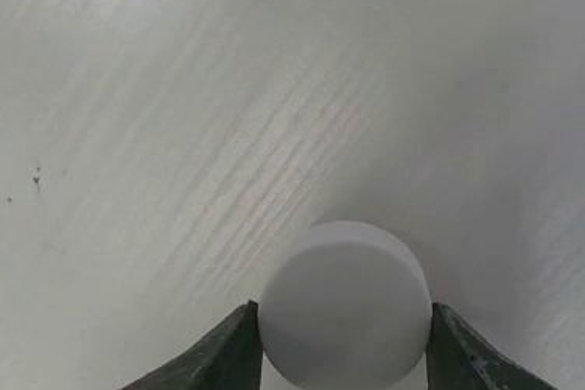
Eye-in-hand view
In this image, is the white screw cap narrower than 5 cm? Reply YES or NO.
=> YES.
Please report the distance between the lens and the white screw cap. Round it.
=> ~13 cm.
